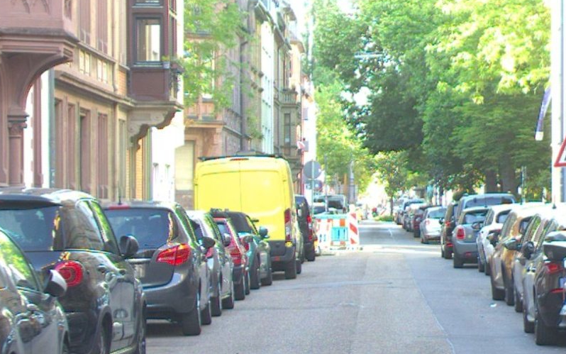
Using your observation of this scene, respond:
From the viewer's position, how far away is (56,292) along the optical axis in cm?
1522

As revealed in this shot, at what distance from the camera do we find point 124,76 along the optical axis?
56818mm

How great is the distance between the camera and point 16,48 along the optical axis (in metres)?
40.2

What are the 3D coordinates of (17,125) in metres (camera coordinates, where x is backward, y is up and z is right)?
(-39.99, 0.83, -4.33)

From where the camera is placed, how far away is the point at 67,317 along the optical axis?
15.1 m

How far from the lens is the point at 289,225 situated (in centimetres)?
4875

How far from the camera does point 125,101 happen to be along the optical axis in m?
57.0

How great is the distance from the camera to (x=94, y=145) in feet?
170

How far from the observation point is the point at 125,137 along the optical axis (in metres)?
57.0

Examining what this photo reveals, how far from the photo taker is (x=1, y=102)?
38.9m

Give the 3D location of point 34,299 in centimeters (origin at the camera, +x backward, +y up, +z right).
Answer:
(-1417, -71, -144)
